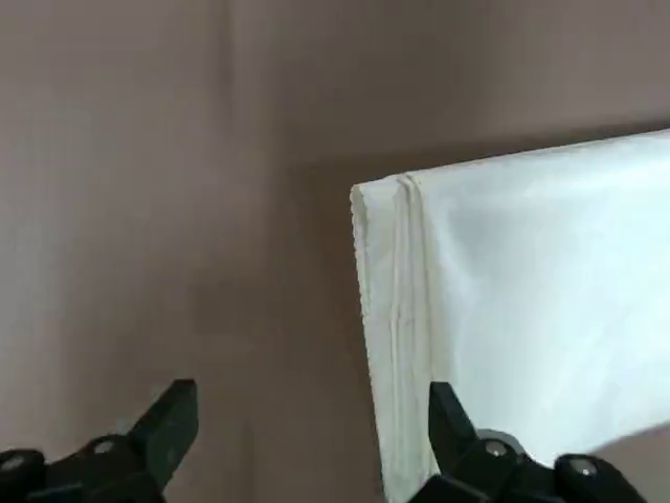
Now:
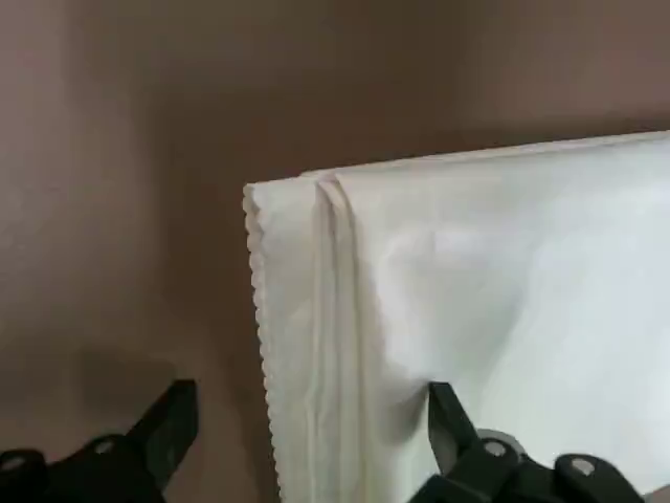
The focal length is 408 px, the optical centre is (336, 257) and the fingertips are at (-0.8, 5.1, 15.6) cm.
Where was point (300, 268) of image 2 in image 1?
[386, 234]
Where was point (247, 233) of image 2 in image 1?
[352, 214]
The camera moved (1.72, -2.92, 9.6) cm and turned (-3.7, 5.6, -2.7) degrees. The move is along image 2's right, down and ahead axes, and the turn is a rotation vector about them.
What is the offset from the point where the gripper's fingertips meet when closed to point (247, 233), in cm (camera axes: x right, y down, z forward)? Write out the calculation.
Match in image 1: (352, 214)
Lens distortion: small
With the camera's turn undone = (352, 214) rotated by (3.7, -5.6, 2.7) degrees = (315, 187)
Disparity in x = 315 - 247 = 68 px
Pixels from centre = 315 - 336 = -21 px
Depth = (focal length × move right - pixels from centre × move ahead) / disparity = (408 × 1.72 - (-21) × 9.6) / 68 = (701.76 - (-201.6)) / 68 = 903.36 / 68 = 13.3 cm
Right of the camera = (x - centre x) × depth / focal length = (247 - 336) × 13.3 / 408 = -2.9 cm
Down from the camera = (y - centre y) × depth / focal length = (233 - 257) × 13.3 / 408 = -0.8 cm
From the fingertips = (right, down, depth) - fingertips = (-2.9, -0.8, 13.3) - (-0.8, 5.1, 15.6) = (-2.1, -5.9, -2.3) cm
Between the fingers? no
